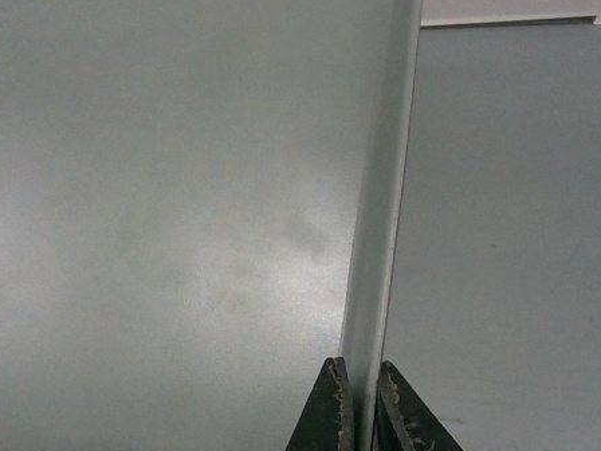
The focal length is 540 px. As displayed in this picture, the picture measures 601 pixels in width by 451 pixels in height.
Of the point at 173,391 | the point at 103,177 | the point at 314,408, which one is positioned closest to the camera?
the point at 314,408

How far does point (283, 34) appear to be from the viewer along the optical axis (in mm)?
142

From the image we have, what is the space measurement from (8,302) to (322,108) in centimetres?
8.8

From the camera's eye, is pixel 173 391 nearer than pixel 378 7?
Yes

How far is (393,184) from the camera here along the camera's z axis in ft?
0.435

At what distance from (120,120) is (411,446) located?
4.31 inches

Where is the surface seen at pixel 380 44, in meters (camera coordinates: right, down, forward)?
(0.020, -0.045, 0.138)

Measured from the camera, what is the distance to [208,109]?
5.41 inches

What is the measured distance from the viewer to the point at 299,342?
0.363 feet

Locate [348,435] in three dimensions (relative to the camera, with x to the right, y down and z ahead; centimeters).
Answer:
(0.7, 3.0, 7.6)

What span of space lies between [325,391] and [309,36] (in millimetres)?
93

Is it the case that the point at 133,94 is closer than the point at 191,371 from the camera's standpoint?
No

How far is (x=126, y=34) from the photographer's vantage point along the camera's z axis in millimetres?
154

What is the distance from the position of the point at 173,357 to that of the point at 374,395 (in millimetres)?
49

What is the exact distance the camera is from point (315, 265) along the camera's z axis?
0.117 meters

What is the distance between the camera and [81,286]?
0.408 feet

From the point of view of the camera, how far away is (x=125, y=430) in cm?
11.0

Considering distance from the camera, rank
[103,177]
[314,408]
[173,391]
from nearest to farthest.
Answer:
[314,408], [173,391], [103,177]

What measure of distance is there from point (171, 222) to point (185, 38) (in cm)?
5.5

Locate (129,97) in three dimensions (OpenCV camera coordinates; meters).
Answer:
(-0.045, -0.034, 0.144)

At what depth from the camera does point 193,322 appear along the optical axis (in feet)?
0.381

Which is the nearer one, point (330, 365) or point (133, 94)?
point (330, 365)

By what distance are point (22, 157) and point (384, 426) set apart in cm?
11.8
